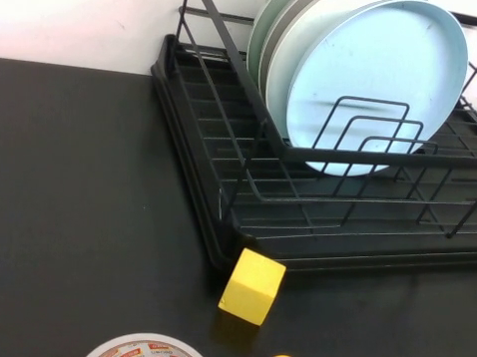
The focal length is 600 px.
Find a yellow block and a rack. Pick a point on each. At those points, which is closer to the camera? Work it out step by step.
Yellow block: at (249, 293), depth ≈ 44.7 cm
Rack: at (312, 219), depth ≈ 55.5 cm
Comparison: 44.7 < 55.5
Closer: yellow block
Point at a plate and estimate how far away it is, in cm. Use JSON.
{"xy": [398, 54], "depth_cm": 58.5}
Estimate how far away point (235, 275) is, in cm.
44.9
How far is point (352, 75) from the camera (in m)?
0.580
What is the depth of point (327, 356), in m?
0.463
